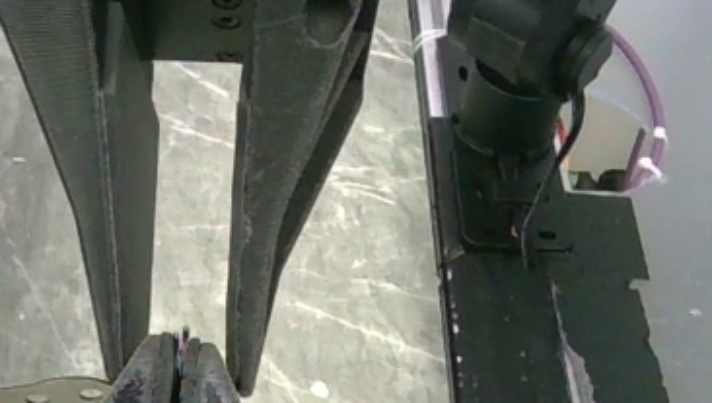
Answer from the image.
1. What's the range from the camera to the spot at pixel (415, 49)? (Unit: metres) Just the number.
0.669
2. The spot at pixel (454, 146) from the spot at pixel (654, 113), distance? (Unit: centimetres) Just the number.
15.3
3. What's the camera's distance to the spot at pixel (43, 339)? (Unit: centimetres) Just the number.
46.8
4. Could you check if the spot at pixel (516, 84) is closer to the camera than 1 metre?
yes
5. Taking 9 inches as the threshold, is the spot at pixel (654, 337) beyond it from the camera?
yes
